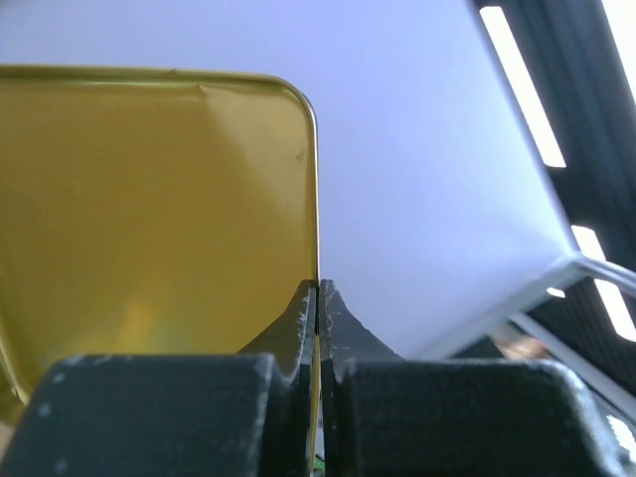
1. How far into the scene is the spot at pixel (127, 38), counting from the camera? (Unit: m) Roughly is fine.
approx. 0.66 m
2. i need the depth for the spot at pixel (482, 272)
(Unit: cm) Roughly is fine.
approx. 93 cm
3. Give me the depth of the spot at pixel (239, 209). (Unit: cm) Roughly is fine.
approx. 19 cm
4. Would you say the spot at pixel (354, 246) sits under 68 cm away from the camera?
no
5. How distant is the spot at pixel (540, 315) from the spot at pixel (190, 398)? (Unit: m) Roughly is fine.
approx. 5.84 m
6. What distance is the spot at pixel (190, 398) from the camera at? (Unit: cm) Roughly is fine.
approx. 3 cm
